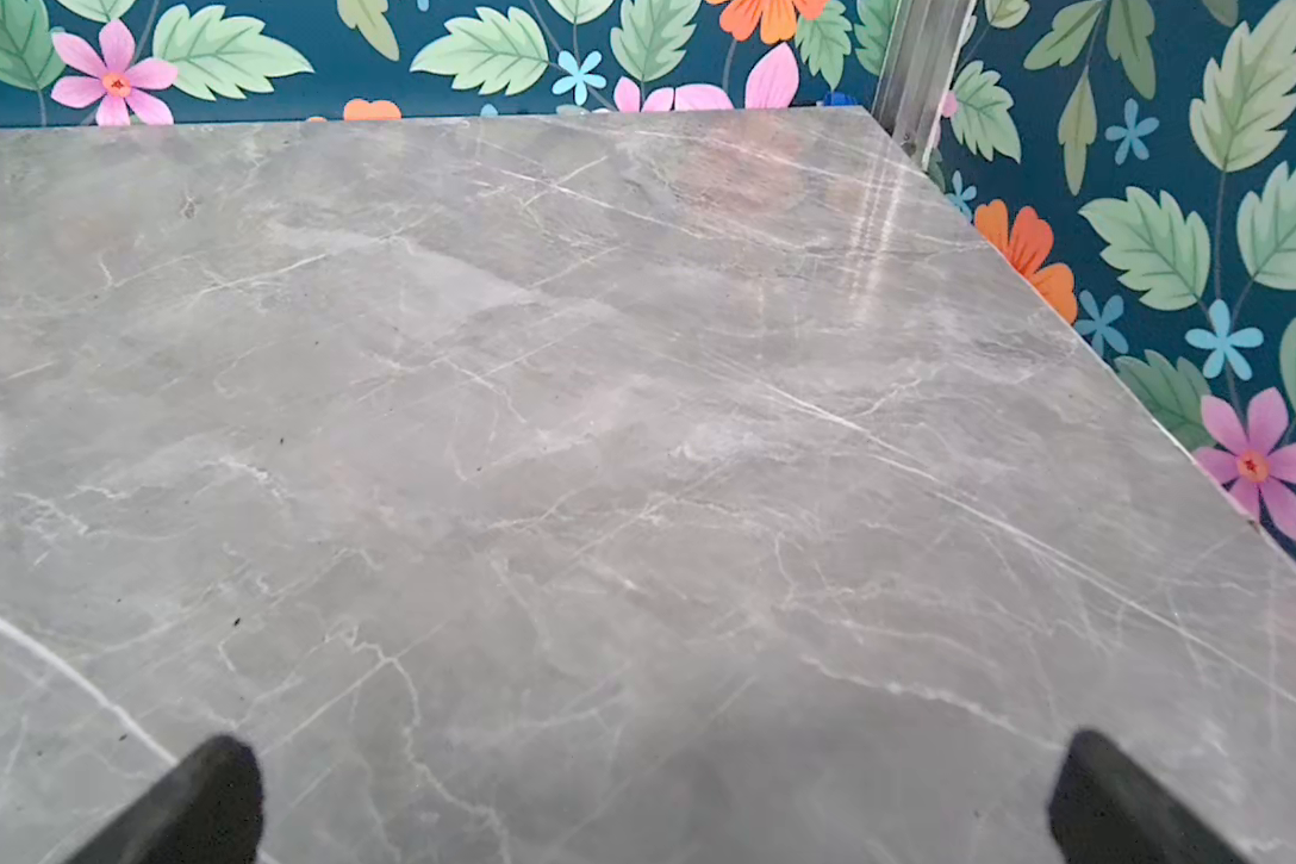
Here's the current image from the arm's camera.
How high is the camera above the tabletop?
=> The camera is at 7.9 in.
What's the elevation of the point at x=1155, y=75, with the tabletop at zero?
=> Its height is 2.9 in.
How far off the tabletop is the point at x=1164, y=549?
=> Its height is 0.0 in.
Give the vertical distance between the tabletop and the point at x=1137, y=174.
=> It's 1.3 in up.
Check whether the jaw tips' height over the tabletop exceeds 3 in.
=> Yes
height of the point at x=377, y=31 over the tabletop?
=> It's 1.3 in up.
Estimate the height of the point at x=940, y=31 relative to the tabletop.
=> Its height is 1.6 in.
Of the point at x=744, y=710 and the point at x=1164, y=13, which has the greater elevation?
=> The point at x=1164, y=13 is higher.
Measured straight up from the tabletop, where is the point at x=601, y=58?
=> Its height is 0.6 in.
